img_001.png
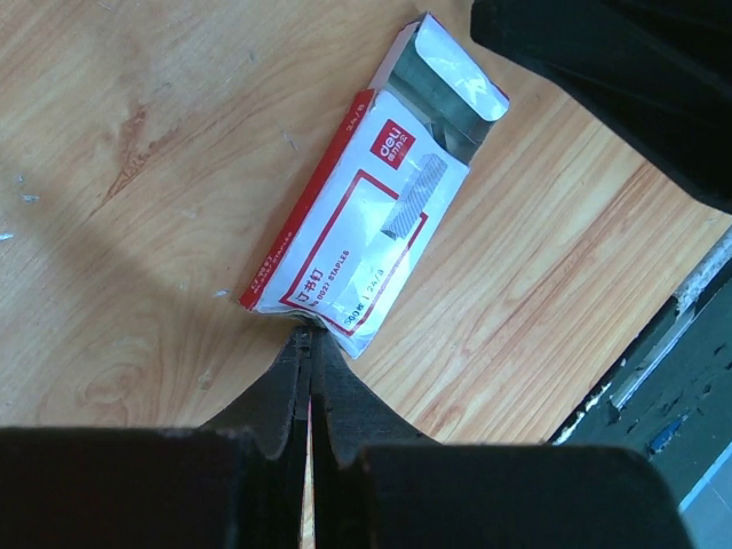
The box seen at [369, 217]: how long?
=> 3.3in
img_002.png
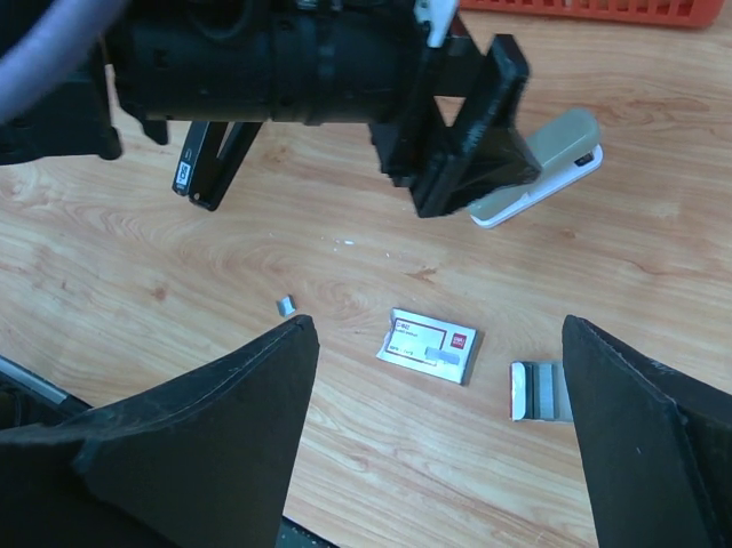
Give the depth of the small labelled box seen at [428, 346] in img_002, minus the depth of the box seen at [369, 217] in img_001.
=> 8.4in
